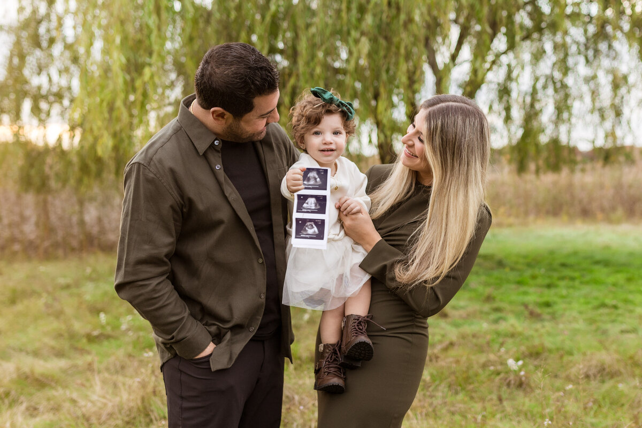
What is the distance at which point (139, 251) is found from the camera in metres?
1.72

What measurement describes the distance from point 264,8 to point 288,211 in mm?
3488

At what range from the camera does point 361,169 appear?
6102 mm

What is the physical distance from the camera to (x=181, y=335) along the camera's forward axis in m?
1.78

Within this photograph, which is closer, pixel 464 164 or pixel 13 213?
pixel 464 164

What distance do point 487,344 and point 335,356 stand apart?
3273 mm

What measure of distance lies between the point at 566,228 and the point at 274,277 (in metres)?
11.6

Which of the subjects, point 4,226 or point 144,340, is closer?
point 144,340

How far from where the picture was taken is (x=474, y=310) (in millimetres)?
6105

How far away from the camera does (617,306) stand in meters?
6.05

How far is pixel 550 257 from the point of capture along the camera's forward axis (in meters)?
8.92

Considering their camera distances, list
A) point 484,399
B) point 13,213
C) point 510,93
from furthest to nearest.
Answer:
1. point 13,213
2. point 510,93
3. point 484,399

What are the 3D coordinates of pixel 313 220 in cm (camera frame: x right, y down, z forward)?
(-3, 2, 200)

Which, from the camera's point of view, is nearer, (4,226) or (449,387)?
(449,387)

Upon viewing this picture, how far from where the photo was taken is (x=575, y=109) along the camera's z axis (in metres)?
7.14

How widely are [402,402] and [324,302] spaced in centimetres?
49

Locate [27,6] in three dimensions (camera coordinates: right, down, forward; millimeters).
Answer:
(-4375, -3085, 7605)

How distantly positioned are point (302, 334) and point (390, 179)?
11.3 ft

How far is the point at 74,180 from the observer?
323 inches

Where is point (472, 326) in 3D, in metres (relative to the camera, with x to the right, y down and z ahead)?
(1.64, 1.22, 5.55)

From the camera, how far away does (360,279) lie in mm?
2055

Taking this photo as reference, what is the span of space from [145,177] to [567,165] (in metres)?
7.24

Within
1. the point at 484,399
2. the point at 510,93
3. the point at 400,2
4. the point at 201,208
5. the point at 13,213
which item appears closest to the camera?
the point at 201,208
